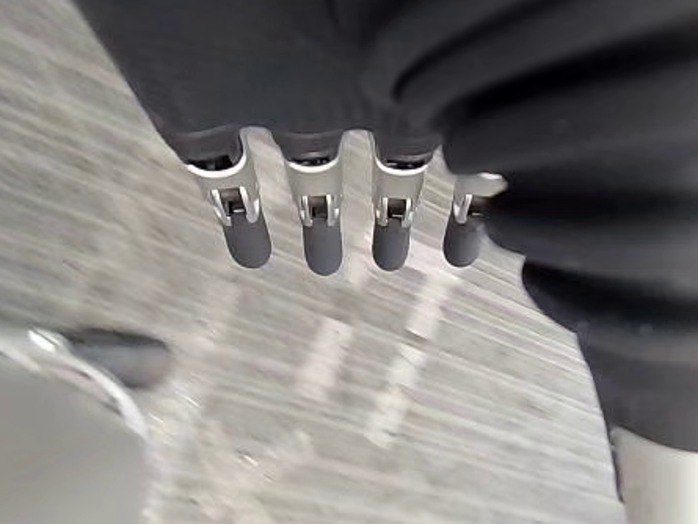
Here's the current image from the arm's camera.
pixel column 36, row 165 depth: 55.7 centimeters.
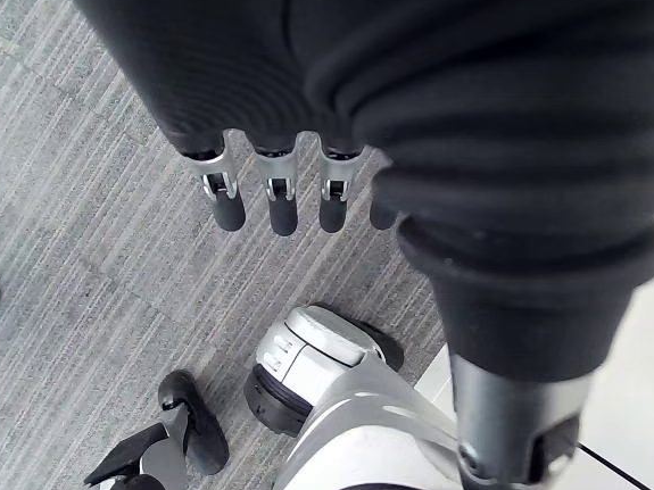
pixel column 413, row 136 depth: 7.0 centimeters.
